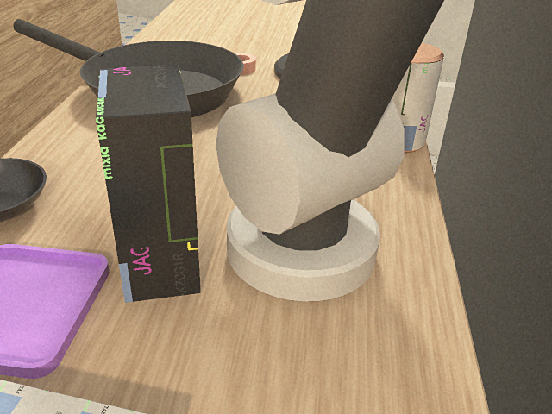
The tray at (x=14, y=311) sits 0.441 meters from the camera.
The box at (x=150, y=179) and the tray at (x=14, y=311) sit about 0.168 meters from each other.
In the real scene, the spot at (x=321, y=83) and the spot at (x=293, y=199) are separated by 0.087 meters, point to point.
From the viewpoint of this photo, the spot at (x=291, y=118) is 0.401 meters away.
The depth of the spot at (x=229, y=39) is 1.063 meters.
The scene depth at the box at (x=150, y=179) is 0.399 meters.
The depth of the spot at (x=293, y=199) is 0.404 meters.
The photo places the spot at (x=280, y=113) at a depth of 0.401 meters.
